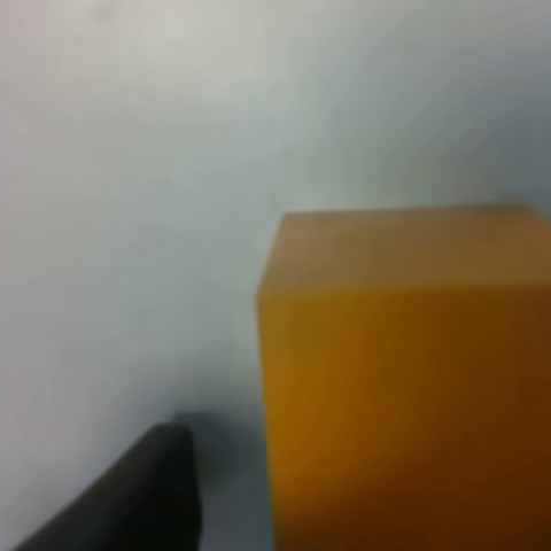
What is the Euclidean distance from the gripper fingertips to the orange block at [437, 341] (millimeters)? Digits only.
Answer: 42
